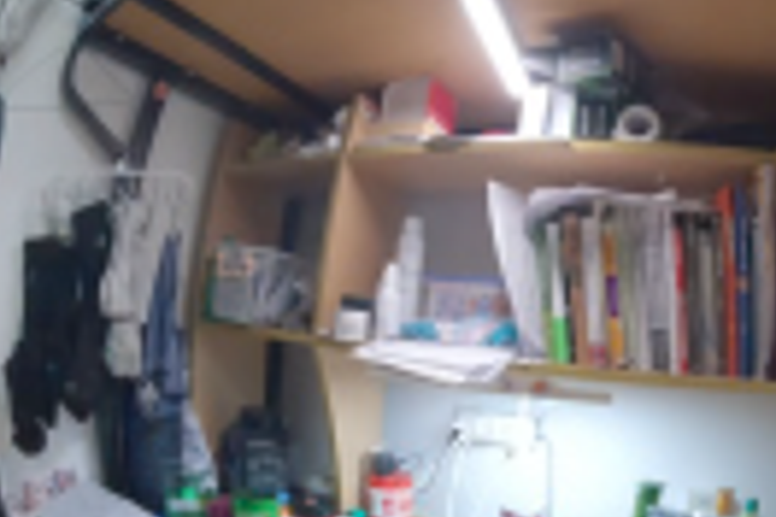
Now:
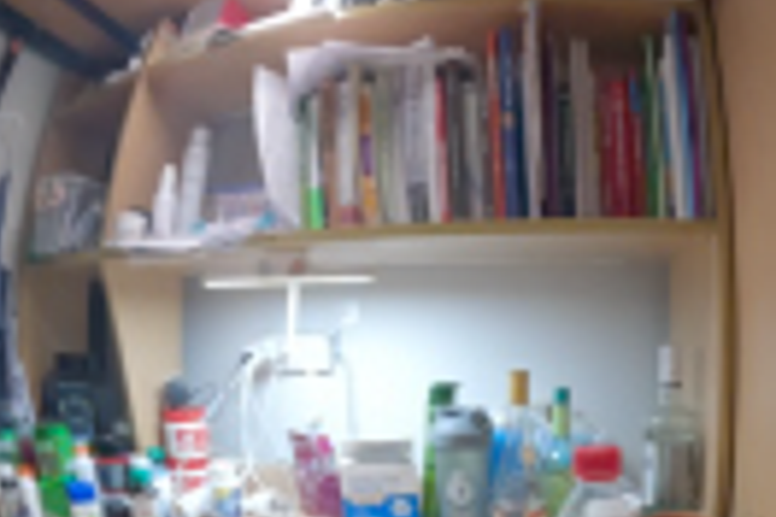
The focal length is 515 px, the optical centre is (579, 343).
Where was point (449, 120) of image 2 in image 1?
[688, 272]
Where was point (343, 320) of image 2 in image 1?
[550, 405]
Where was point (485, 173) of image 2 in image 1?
[718, 328]
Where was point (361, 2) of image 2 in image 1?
[596, 130]
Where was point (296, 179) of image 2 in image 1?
[539, 305]
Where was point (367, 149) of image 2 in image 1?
[613, 291]
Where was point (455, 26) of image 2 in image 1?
[690, 173]
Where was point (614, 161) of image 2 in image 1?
out of view
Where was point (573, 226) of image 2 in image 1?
out of view
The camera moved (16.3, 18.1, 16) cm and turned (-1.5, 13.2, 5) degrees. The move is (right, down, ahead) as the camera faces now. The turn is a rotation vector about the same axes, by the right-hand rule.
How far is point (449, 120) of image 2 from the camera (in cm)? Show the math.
In image 1: (688, 272)
Lens distortion: too large to triangulate
Depth ≈ 68.9 cm
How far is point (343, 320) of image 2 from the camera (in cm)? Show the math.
In image 1: (550, 405)
Lens distortion: too large to triangulate
Depth ≈ 99.5 cm
